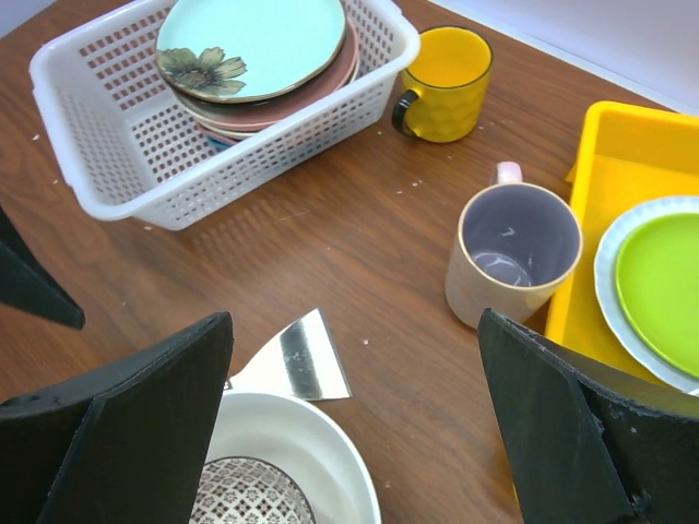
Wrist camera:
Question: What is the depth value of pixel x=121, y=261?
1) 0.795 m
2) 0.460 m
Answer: 2

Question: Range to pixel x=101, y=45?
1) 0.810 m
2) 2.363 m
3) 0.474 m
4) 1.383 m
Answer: 3

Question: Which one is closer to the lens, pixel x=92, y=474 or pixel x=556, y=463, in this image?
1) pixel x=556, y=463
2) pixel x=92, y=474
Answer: 2

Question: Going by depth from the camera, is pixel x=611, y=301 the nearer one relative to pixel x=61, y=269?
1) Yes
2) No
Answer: 1

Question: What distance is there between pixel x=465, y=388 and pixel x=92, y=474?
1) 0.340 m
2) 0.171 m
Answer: 1

